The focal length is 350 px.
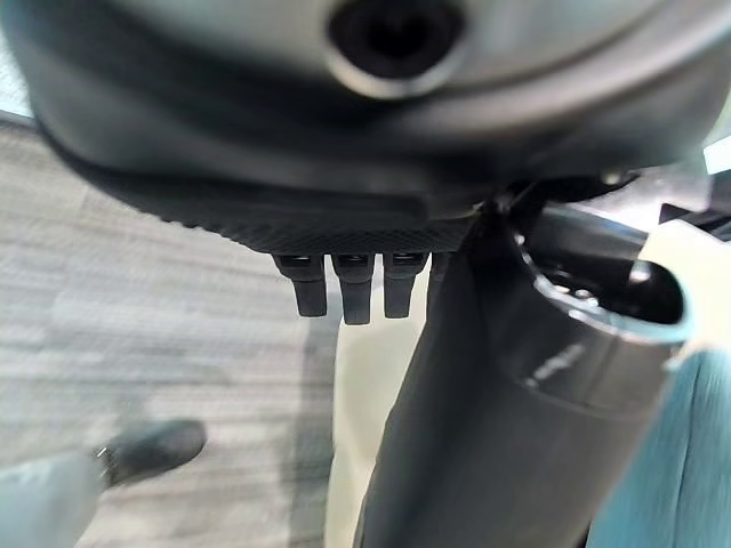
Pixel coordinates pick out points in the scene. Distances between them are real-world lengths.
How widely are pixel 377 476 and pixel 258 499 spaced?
59.0 cm

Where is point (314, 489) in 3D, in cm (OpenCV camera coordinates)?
(-11.8, 35.8, 61.2)

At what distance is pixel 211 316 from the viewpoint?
581mm

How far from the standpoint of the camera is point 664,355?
6.1 centimetres

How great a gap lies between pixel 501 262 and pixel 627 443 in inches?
1.78

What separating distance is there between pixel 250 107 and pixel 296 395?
62.9 cm

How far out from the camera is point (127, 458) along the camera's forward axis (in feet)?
1.604

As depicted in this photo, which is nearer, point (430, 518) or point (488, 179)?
point (488, 179)

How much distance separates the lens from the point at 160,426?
1.717 feet

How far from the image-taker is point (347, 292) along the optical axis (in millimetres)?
154

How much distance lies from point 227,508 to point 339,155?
0.657 m

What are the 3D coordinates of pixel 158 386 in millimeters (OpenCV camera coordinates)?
(-342, 153, 531)

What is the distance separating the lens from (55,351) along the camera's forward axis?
486 millimetres

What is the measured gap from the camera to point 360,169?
59 millimetres

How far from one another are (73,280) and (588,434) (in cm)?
66.3

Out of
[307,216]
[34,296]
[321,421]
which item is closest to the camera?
[307,216]

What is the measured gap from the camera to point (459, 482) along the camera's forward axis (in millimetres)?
78

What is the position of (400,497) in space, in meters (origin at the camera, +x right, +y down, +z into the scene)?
(0.005, 0.053, 0.088)

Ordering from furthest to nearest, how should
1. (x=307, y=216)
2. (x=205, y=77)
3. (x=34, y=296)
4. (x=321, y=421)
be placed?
1. (x=321, y=421)
2. (x=34, y=296)
3. (x=307, y=216)
4. (x=205, y=77)

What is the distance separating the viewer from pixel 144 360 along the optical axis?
52.9 cm

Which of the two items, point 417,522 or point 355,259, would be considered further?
point 355,259

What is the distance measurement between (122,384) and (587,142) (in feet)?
2.097
